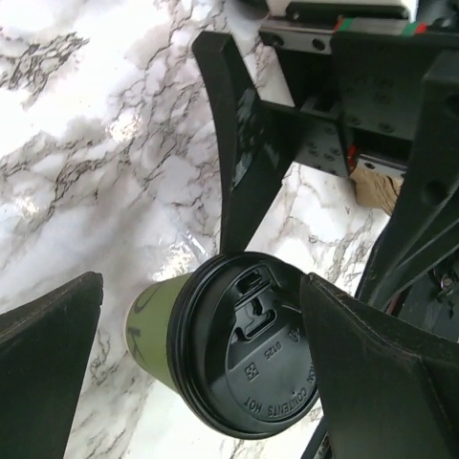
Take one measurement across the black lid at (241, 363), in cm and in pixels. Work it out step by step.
Real size ~ 8.3 cm
Edge pixels: (228, 257), (250, 437)
Apparent size = sqrt((250 - 228)**2 + (437 - 257)**2) = 181 px
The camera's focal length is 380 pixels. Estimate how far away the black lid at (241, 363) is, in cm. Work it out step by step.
Depth = focal length * real size / apparent size = 380 * 8.3 / 181 = 17.4 cm
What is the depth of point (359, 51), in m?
0.133
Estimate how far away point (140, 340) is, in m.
0.221
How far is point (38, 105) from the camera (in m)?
0.246
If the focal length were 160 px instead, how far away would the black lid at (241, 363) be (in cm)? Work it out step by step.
Depth = focal length * real size / apparent size = 160 * 8.3 / 181 = 7.3 cm
